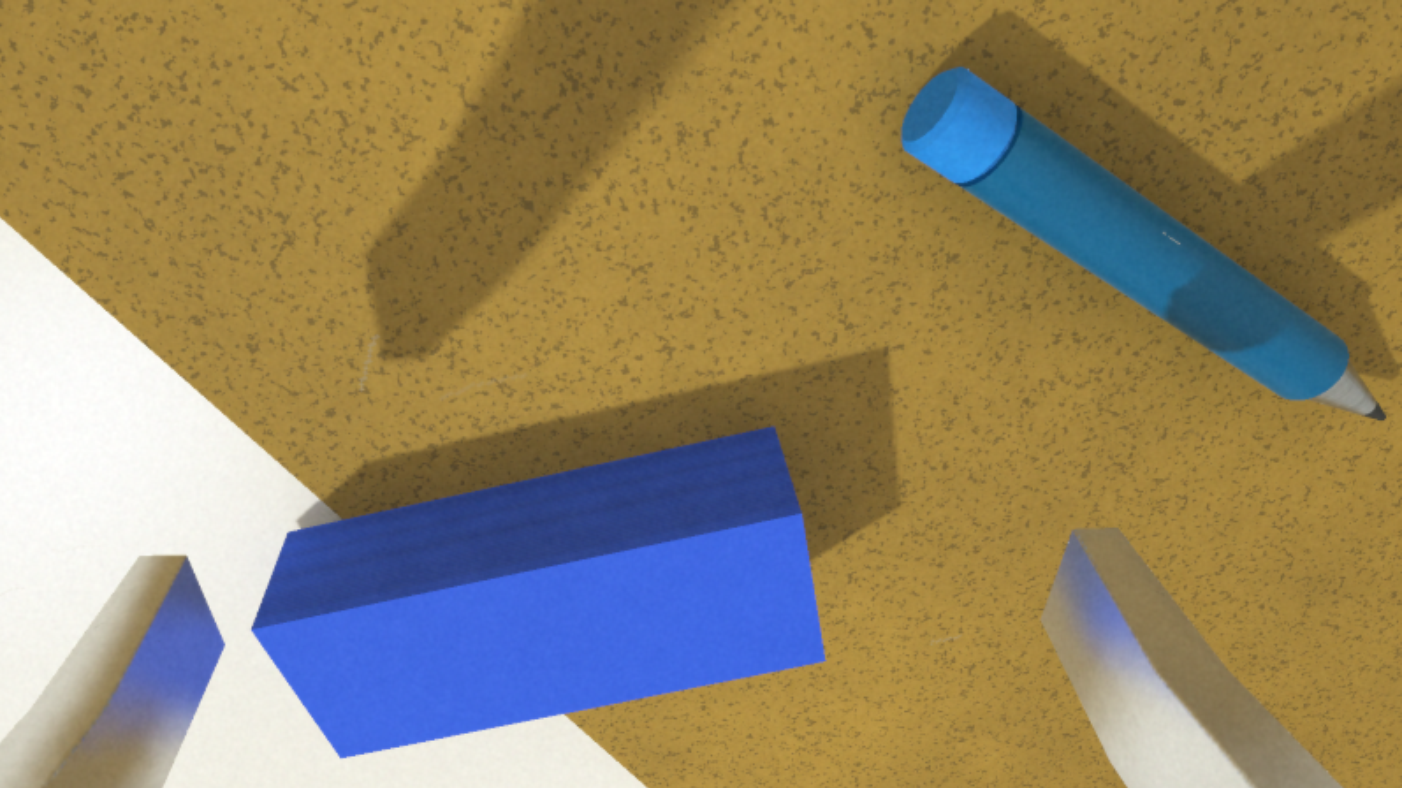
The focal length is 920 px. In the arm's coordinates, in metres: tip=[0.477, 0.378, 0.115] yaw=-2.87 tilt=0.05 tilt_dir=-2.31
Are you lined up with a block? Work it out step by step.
Block: at (546, 595)
Going straight down, the gripper lands at: (623, 424)
Offset right in the image ≈ -0.013 m
Offset up in the image ≈ -0.015 m
Image right, in the arm's axes = (cos(yaw), sin(yaw)) = (cos(-2.87), sin(-2.87)) = (-0.963, -0.268)
Image up, in the arm's axes = (-sin(yaw), cos(yaw)) = (0.268, -0.963)
Move = offset right * image right + offset up * image up = -0.013 * (-0.963, -0.268) + (-0.015) * (0.268, -0.963) = (0.008, 0.018) m
Target = tip + move = (0.477, 0.378) + (0.008, 0.018) = (0.485, 0.396) m
Length of the move = sqrt(0.008^2 + 0.018^2) = 0.01970 m
Lined up (within 0.02 m)? 0.01970 < 0.02, so yes
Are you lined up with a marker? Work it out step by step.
Marker: at (1126, 240)
Going straight down, the gripper lands at: (623, 424)
Offset right in the image ≈ 0.068 m
Offset up in the image ≈ 0.034 m
Image right, in the arm's axes = (cos(yaw), sin(yaw)) = (cos(-2.87), sin(-2.87)) = (-0.963, -0.268)
Image up, in the arm's axes = (-sin(yaw), cos(yaw)) = (0.268, -0.963)
Move = offset right * image right + offset up * image up = 0.068 * (-0.963, -0.268) + 0.034 * (0.268, -0.963) = (-0.056, -0.051) m
Target = tip + move = (0.477, 0.378) + (-0.056, -0.051) = (0.421, 0.327) m
Length of the move = sqrt((-0.056)^2 + (-0.051)^2) = 0.076 m
Lined up (within 0.02 m)? 0.076 >= 0.02, so no
